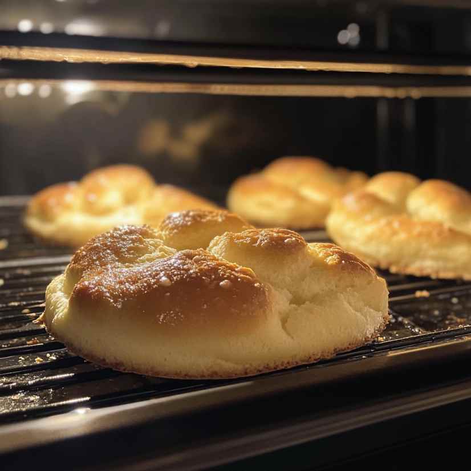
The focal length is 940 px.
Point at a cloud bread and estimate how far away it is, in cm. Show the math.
Pixel: (212, 299)
Opposite edges: (47, 299), (386, 299)
Size in pixels = 386 - 47 = 339 px
True size ≈ 12.2 cm
Depth = focal length · true size / size in pixels = 940 · 12.2 / 339 = 33.8 cm
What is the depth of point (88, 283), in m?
0.339
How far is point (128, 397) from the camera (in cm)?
32.1
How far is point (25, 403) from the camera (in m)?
0.319
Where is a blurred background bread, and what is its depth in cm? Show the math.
Pixel: (104, 204)
Opposite edges: (24, 218), (214, 204)
Size in pixels = √((214 - 24)² + (218 - 204)²) = 191 px
True size ≈ 10.4 cm
Depth = focal length · true size / size in pixels = 940 · 10.4 / 191 = 51.2 cm
